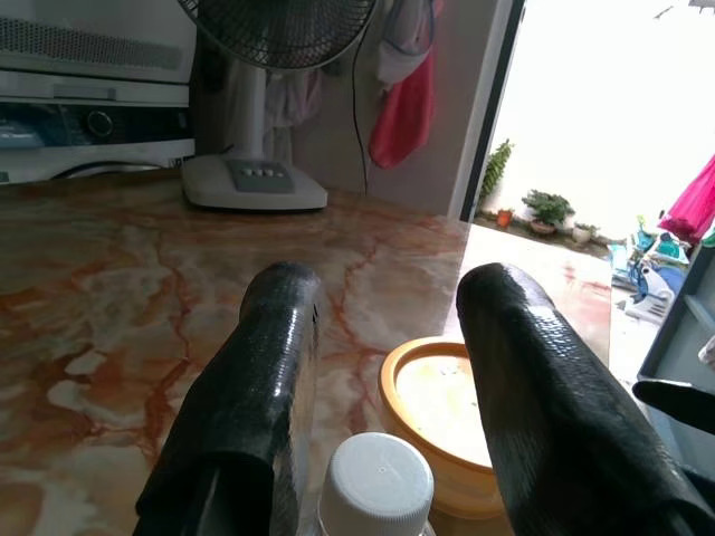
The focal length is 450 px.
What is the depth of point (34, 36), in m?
0.808
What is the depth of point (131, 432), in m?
0.290
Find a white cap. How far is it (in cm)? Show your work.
Pixel: (378, 481)
Endpoints: (323, 484), (432, 484)
Apparent size = 432 − 323 = 109 px
Physical size ≈ 2.9 cm
Depth = focal length × physical size ÷ apparent size = 450 × 2.9 ÷ 109 = 12.0 cm
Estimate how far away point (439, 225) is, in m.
0.841
